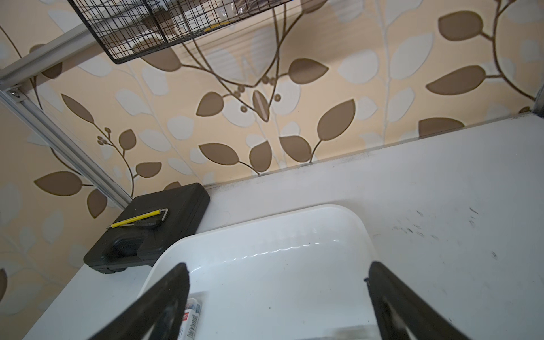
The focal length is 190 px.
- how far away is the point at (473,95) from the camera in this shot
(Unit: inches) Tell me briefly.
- The point at (473,95) lies at roughly 16.4 in from the camera.
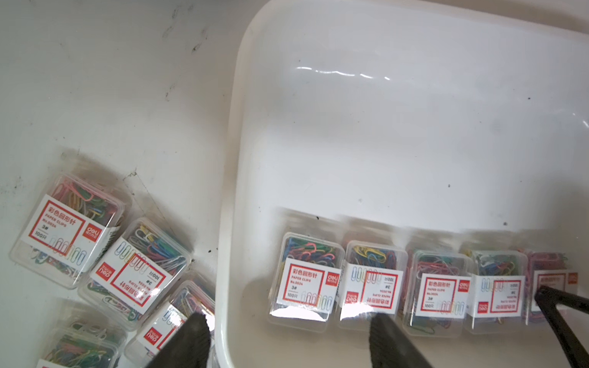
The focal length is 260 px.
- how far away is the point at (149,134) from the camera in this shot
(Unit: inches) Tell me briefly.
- The point at (149,134) lies at roughly 8.2 in from the camera.
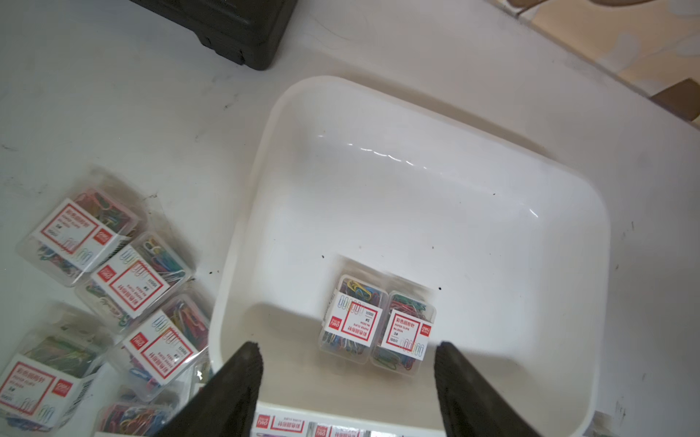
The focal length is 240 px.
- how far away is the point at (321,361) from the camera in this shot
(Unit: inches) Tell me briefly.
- The point at (321,361) lies at roughly 9.2 in from the camera.
